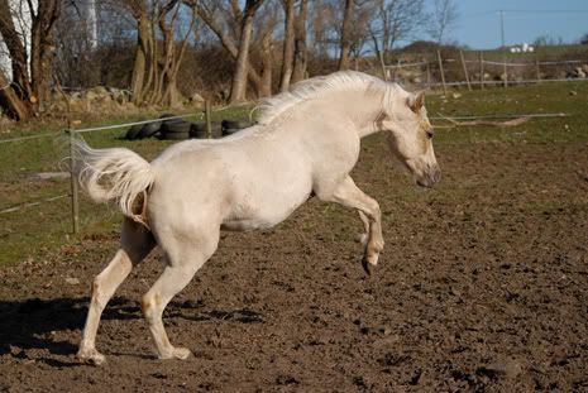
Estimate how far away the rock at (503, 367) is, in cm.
505.9
